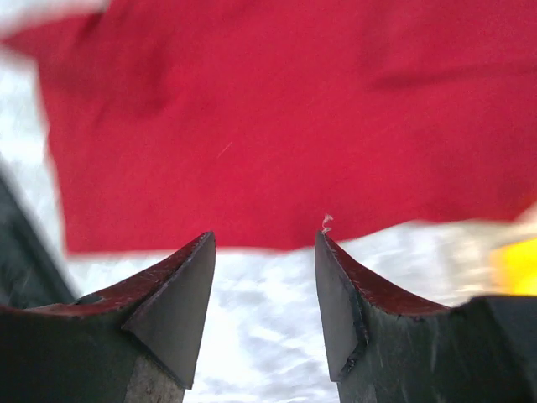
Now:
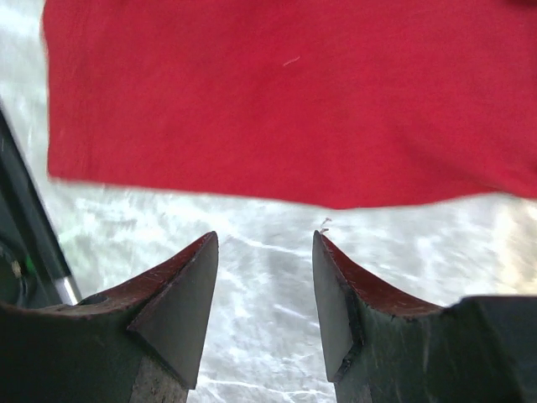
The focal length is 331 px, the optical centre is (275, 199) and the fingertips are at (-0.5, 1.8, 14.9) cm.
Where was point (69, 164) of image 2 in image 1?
[81, 241]
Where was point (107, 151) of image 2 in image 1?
[108, 226]
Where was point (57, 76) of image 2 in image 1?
[65, 180]
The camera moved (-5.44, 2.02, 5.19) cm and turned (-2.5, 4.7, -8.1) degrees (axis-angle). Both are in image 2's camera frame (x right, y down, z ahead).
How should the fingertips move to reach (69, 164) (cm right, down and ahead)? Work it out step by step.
Match in image 1: (81, 241)
Lens distortion: small
Corrected for the turn = (81, 241) rotated by (2.5, -4.7, 8.1) degrees = (40, 197)
Disparity in y = 197 − 164 = 33 px
Pixels from centre = 197 − 199 = -2 px
Depth = (focal length × move down − pixels from centre × move ahead) ÷ disparity = (331 × 2.02 − (-2) × 5.19) ÷ 33 = (668.62 − (-10.38)) ÷ 33 = 679 ÷ 33 = 20.6 cm
Right of the camera ≈ -13.0 cm
Down from the camera ≈ -2.2 cm
From the fingertips = (right, down, depth) − fingertips = (-13.0, -2.2, 20.6) − (-0.5, 1.8, 14.9) = (-12.5, -4.0, 5.7) cm
Between the fingers? no
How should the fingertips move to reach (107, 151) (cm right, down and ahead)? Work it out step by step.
Match in image 1: (108, 226)
Lens distortion: small
Corrected for the turn = (108, 226) rotated by (2.5, -4.7, 8.1) degrees = (71, 186)
Disparity in x = 71 − 107 = -36 px
Pixels from centre = 71 − 275 = -204 px
Depth = (focal length × move right − pixels from centre × move ahead) ÷ disparity = (331 × (-5.44) − (-204) × 5.19) ÷ (-36) = (-1800.64 − (-1058.76)) ÷ (-36) = -741.88 ÷ (-36) = 20.6 cm
Right of the camera = (x − centre x) × depth ÷ focal length = (107 − 275) × 20.6 ÷ 331 = -10.5 cm
Down from the camera = (y − centre y) × depth ÷ focal length = (151 − 199) × 20.6 ÷ 331 = -3.0 cm
From the fingertips = (right, down, depth) − fingertips = (-10.5, -3.0, 20.6) − (-0.5, 1.8, 14.9) = (-10.0, -4.8, 5.7) cm
Between the fingers? no
